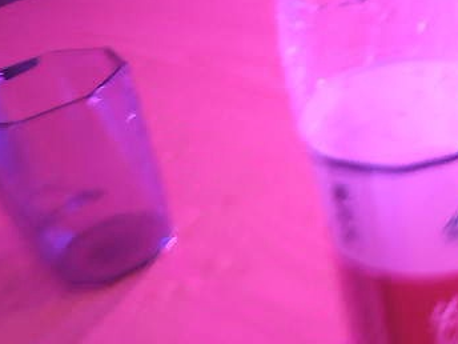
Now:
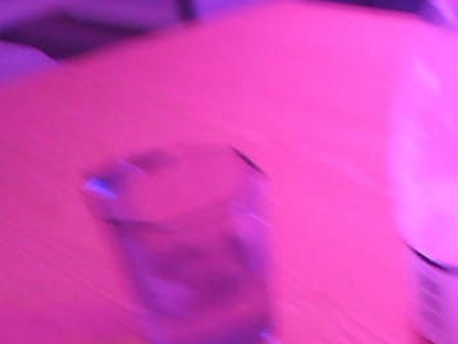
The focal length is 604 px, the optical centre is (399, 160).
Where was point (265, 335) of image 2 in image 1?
[167, 239]
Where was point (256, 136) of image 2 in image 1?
[175, 58]
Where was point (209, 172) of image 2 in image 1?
[78, 75]
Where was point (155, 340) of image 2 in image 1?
[42, 251]
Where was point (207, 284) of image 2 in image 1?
[78, 185]
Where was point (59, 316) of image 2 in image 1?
out of view
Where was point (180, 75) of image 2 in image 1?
[102, 9]
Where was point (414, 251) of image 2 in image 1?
moved
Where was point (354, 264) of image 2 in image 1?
[265, 166]
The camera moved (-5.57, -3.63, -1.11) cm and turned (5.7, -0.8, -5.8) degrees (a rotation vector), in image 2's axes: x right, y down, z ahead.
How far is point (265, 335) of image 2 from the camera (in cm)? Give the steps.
In image 1: (167, 239)
Lens distortion: small
Without the rotation = (167, 239) rotated by (-5.7, 0.8, 5.8) degrees = (163, 277)
Disparity in x = 163 - 265 = -102 px
Pixels from centre = 163 - 399 = -236 px
Depth = (focal length * move right - pixels from centre * move ahead) / disparity = (604 * (-5.57) - (-236) * (-1.11)) / (-102) = (-3364.28 - 261.96) / (-102) = -3626.24 / (-102) = 35.6 cm
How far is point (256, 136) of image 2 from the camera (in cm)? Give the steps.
In image 1: (175, 58)
Lens distortion: small
Without the rotation = (175, 58) rotated by (-5.7, 0.8, 5.8) degrees = (196, 98)
Disparity in x = 196 - 256 = -60 px
Pixels from centre = 196 - 399 = -203 px
Depth = (focal length * move right - pixels from centre * move ahead) / disparity = (604 * (-5.57) - (-203) * (-1.11)) / (-60) = (-3364.28 - 225.33) / (-60) = -3589.61 / (-60) = 59.8 cm
